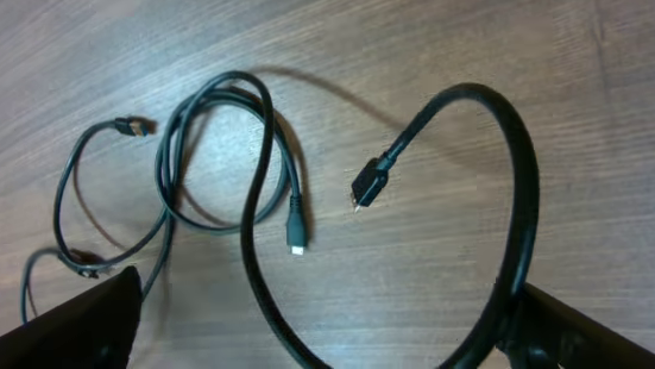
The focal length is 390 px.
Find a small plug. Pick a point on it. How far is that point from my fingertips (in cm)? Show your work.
Where the fingertips would meet: pixel (319, 295), depth ~ 9.5 cm
Small plug: pixel (296, 219), depth ~ 28.4 cm
Forward = object depth - fingertip depth = 28.4 - 9.5 = 18.9 cm
Right of the fingertips ~ -1.7 cm
Down from the fingertips ~ 1.3 cm
Total distance = sqrt(forward**2 + right**2 + down**2) = sqrt(18.9**2 + (-1.7)**2 + 1.3**2) = 19.0 cm
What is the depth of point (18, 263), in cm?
42.8
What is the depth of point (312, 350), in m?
0.306
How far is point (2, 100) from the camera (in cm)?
38.8
